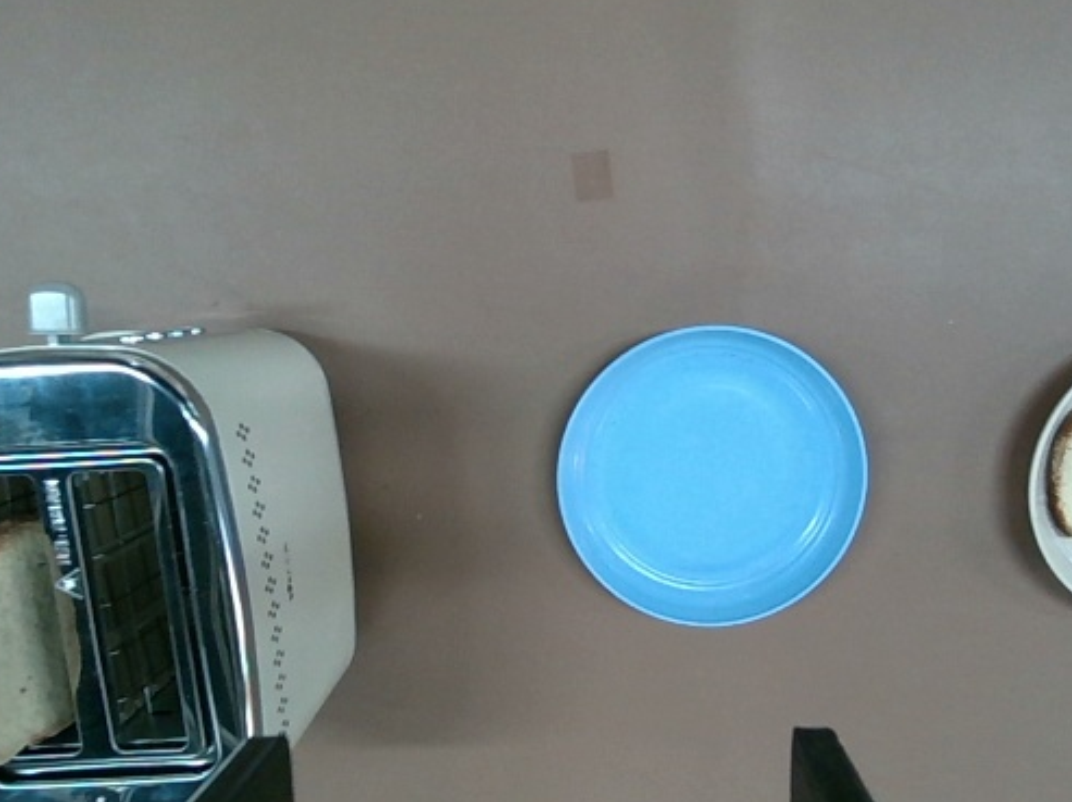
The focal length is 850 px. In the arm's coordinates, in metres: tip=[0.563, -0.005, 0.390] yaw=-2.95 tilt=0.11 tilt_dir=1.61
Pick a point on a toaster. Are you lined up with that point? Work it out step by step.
Toaster: pixel (225, 533)
Going straight down, the gripper lands at: (593, 415)
Offset right in the image ≈ -0.168 m
Offset up in the image ≈ -0.024 m
Image right, in the arm's axes = (cos(yaw), sin(yaw)) = (cos(-2.95), sin(-2.95)) = (-0.982, -0.190)
Image up, in the arm's axes = (-sin(yaw), cos(yaw)) = (0.190, -0.982)
Move = offset right × image right + offset up × image up = -0.168 × (-0.982, -0.190) + (-0.024) × (0.190, -0.982) = (0.160, 0.055) m
New position = tip + move = (0.563, -0.005) + (0.160, 0.055) = (0.723, 0.050) m
Length of the move = √(0.160² + 0.055²) = 0.169 m
Lined up (within 0.02 m)? 0.169 ≥ 0.02, so no
